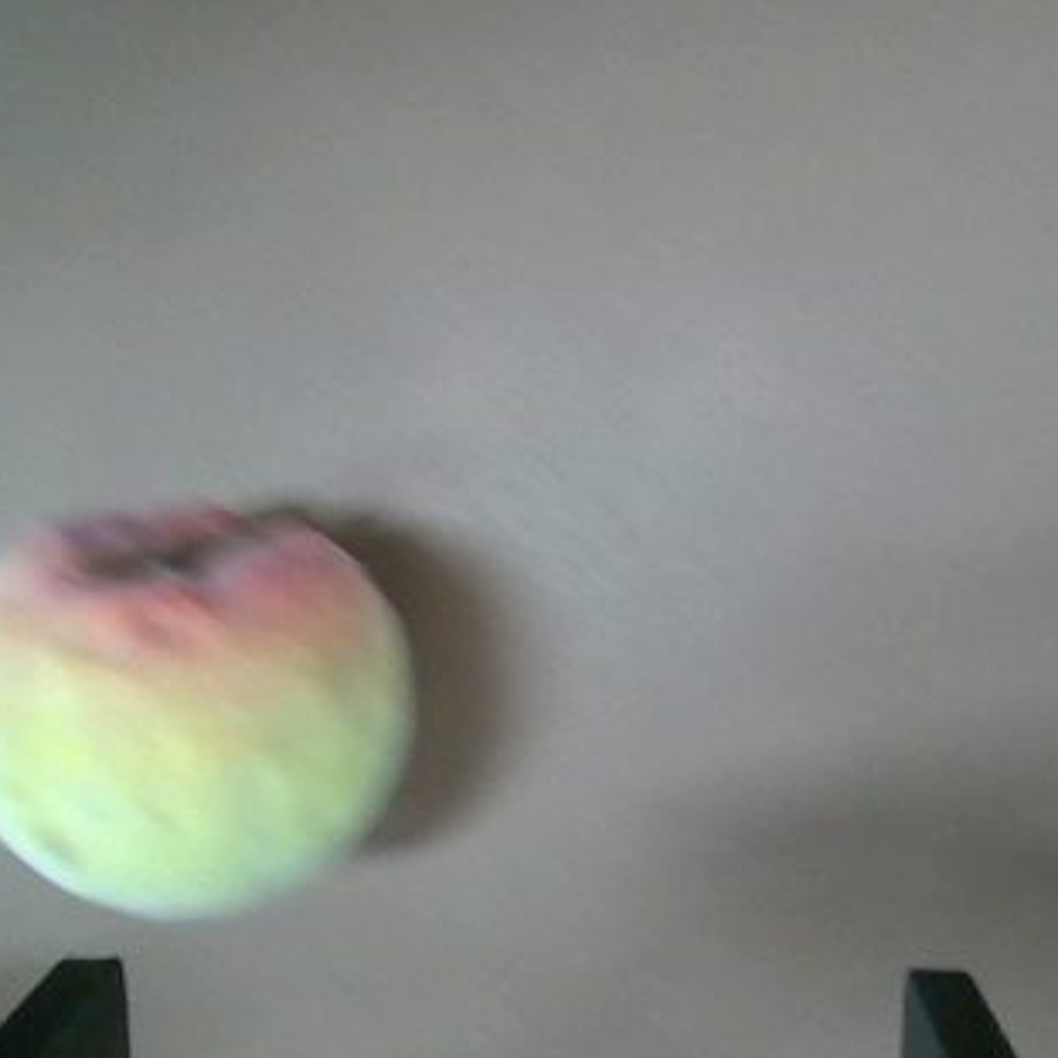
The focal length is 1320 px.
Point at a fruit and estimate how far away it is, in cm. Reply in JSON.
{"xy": [171, 688], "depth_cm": 21.1}
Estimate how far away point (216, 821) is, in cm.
21.5
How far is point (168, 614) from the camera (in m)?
0.216
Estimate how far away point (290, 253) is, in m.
0.280
